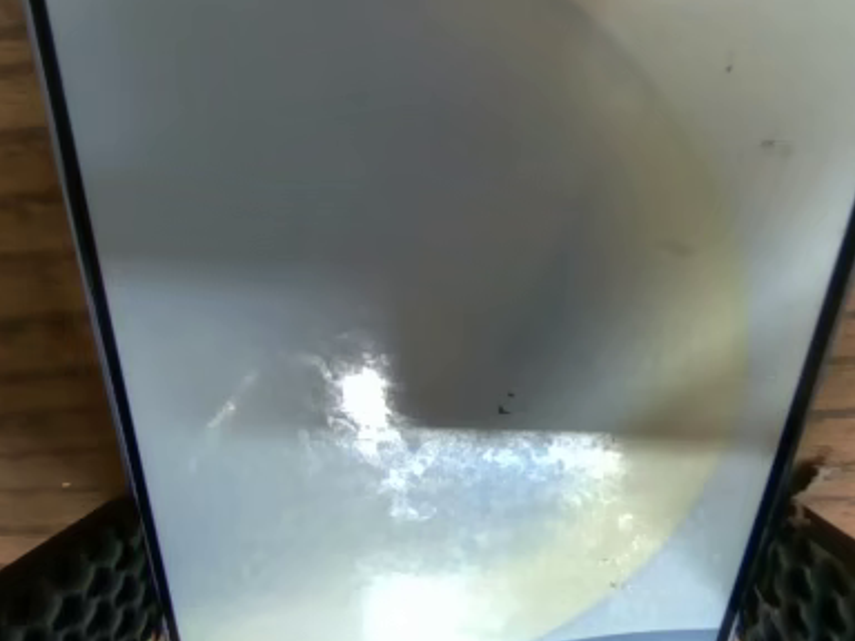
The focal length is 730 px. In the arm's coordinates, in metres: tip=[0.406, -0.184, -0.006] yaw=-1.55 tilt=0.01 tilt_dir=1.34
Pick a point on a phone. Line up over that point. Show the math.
Phone: pixel (479, 114)
Spot straight below the gripper: (413, 535)
Gap right in the image: about 0.006 m
Gap up in the image: about 0.057 m
Image right, in the arm's axes = (cos(yaw), sin(yaw)) = (cos(-1.55), sin(-1.55)) = (0.021, -1.000)
Image up, in the arm's axes = (-sin(yaw), cos(yaw)) = (1.000, 0.021)
Move = gap right * image right + gap up * image up = 0.006 * (0.021, -1.000) + 0.057 * (1.000, 0.021) = (0.057, -0.005) m
New position = tip + move = (0.406, -0.184) + (0.057, -0.005) = (0.463, -0.189) m
Distance to move = sqrt(0.057^2 + (-0.005)^2) = 0.057 m
Lined up to begin with (within 0.02 m)? 0.057 >= 0.02, so no
